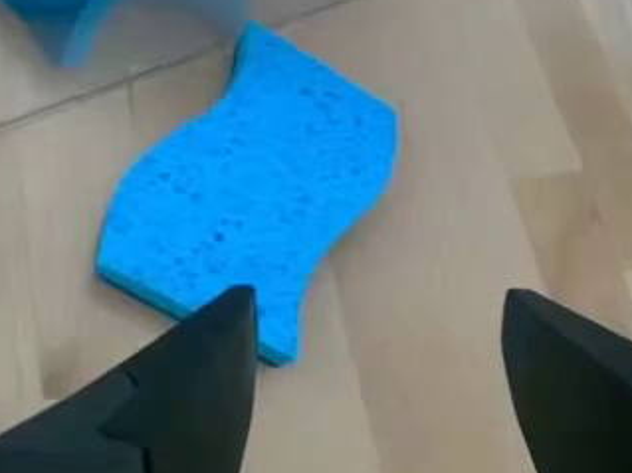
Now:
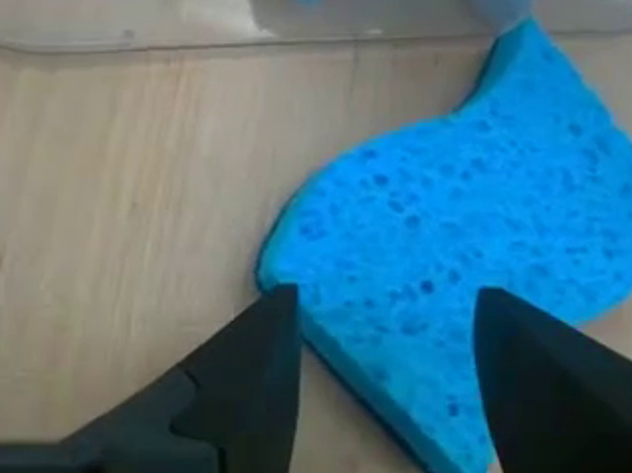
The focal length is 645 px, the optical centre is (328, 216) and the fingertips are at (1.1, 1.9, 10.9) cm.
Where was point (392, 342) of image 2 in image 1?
[202, 282]
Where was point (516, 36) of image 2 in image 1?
[245, 37]
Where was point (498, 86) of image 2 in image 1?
[238, 79]
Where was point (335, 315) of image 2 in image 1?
[156, 277]
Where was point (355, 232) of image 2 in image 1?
[154, 217]
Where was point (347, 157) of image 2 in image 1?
[135, 168]
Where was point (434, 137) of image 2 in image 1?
[197, 132]
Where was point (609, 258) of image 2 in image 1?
[356, 174]
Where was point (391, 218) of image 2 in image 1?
[178, 199]
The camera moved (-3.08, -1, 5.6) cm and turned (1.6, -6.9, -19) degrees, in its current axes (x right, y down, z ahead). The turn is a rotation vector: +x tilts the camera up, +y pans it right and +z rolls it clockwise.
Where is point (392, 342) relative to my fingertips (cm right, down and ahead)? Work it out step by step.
In image 1: (202, 282)
Lens distortion: small
Corrected for the turn = (202, 282) rotated by (-1.6, 6.9, 19) degrees = (262, 267)
Parallax in x = 262 - 392 = -130 px
Pixels from centre = 262 - 328 = -66 px
Depth = (focal length * move right - pixels from centre * move ahead) / parallax = (645 * (-3.08) - (-66) * 5.6) / (-130) = (-1986.6 - (-369.6)) / (-130) = -1617 / (-130) = 12.4 cm
Right of the camera = (x - centre x) * depth / focal length = (392 - 328) * 12.4 / 645 = 1.2 cm
Down from the camera = (y - centre y) * depth / focal length = (342 - 216) * 12.4 / 645 = 2.4 cm
From the fingertips = (right, down, depth) - fingertips = (1.2, 2.4, 12.4) - (1.1, 1.9, 10.9) = (0.1, 0.5, 1.5) cm
Would closing now pinch that exact spot? maybe
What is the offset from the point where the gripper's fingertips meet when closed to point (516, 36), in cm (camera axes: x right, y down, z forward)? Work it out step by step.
In image 1: (245, 37)
Lens distortion: small
Corrected for the turn = (245, 37) rotated by (-1.6, 6.9, 19) degrees = (381, 52)
Parallax in x = 381 - 516 = -135 px
Pixels from centre = 381 - 328 = 53 px
Depth = (focal length * move right - pixels from centre * move ahead) / parallax = (645 * (-3.08) - 53 * 5.6) / (-135) = (-1986.6 - 296.8) / (-135) = -2283.4 / (-135) = 16.9 cm
Right of the camera = (x - centre x) * depth / focal length = (516 - 328) * 16.9 / 645 = 4.9 cm
Down from the camera = (y - centre y) * depth / focal length = (36 - 216) * 16.9 / 645 = -4.7 cm
From the fingertips = (right, down, depth) - fingertips = (4.9, -4.7, 16.9) - (1.1, 1.9, 10.9) = (3.8, -6.6, 6.0) cm
Would closing now pinch that exact spot? no
